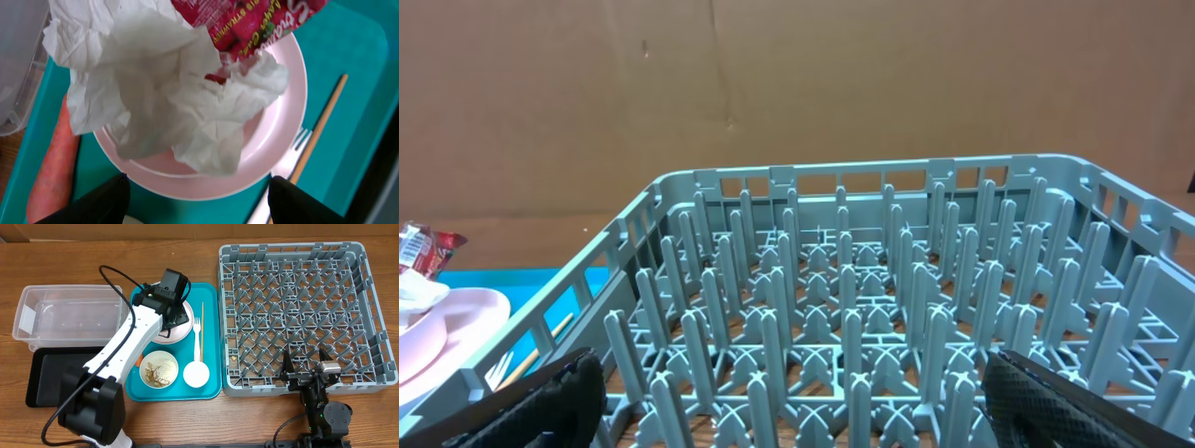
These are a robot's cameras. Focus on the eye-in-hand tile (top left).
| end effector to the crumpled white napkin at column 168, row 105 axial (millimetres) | 24 |
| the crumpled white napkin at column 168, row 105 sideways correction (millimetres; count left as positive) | 15 |
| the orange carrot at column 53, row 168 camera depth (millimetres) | 167 |
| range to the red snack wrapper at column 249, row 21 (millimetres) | 117 |
